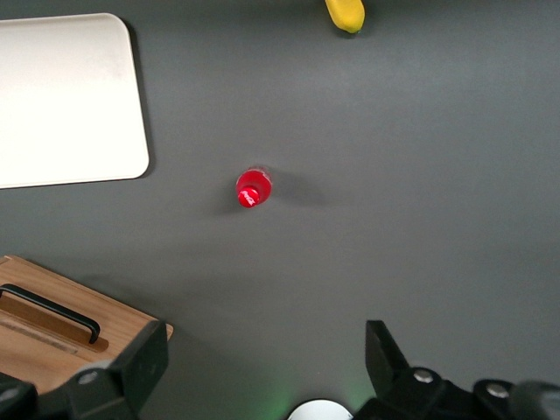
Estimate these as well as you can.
<question>Depth of the cabinet located at (122,325) from the viewer?</question>
<answer>61.0 centimetres</answer>
<question>What's the depth of the spot at pixel (117,318) in this frame?</question>
<answer>61.8 centimetres</answer>
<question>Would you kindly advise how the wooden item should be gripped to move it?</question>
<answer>Grip it by the black handle and pull gently.</answer>
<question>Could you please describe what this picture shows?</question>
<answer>A grey surface is seen from above with a pale rounded tray, a small red object like a capped bottle, part of a yellow object, a wooden item with a black handle, and black gripper parts at the bottom edge.</answer>
<question>Could you estimate how far the spot at pixel (129,376) is from the camera?</question>
<answer>10.8 centimetres</answer>
